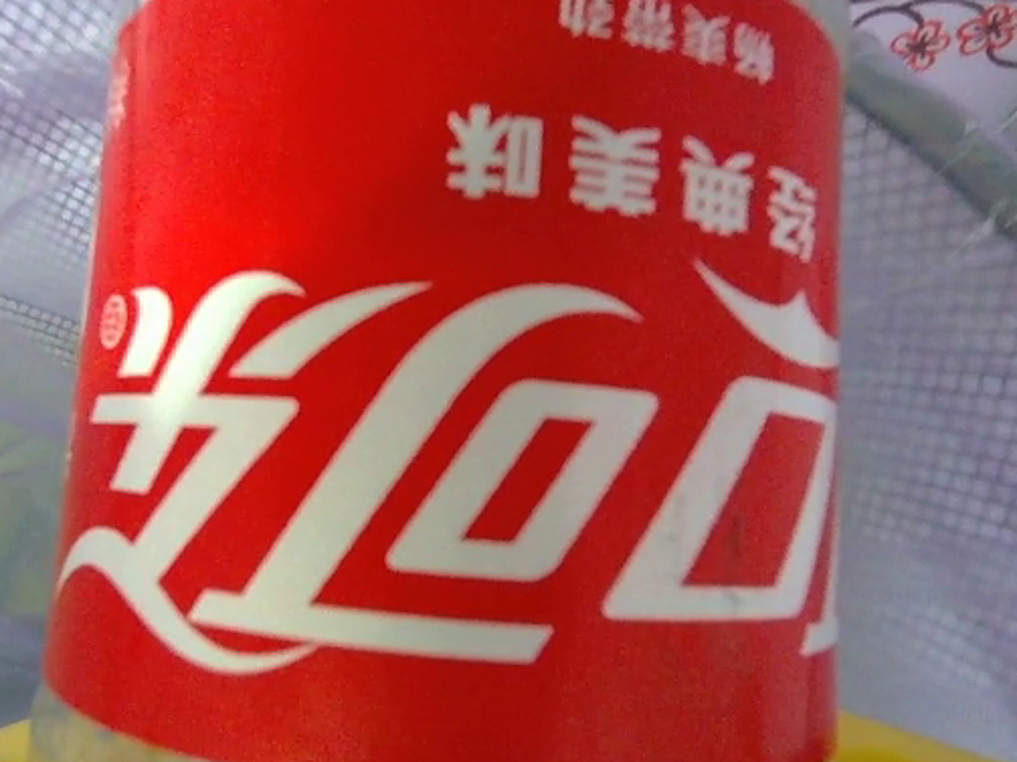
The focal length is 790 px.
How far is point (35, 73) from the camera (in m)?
0.14
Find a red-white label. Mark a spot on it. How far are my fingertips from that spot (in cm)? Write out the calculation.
Where the fingertips would meet: at (422, 717), depth ≈ 9.3 cm
Red-white label: at (449, 494), depth ≈ 5.4 cm
Forward = object depth − fingertip depth = 5.4 − 9.3 = -3.9 cm
Right of the fingertips ≈ 0.1 cm
Down from the fingertips ≈ -3.1 cm
Distance = √(forward² + right² + down²) = √((-3.9)² + 0.1² + (-3.1)²) = 5.0 cm
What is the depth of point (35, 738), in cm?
6.8
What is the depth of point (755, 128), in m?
0.06
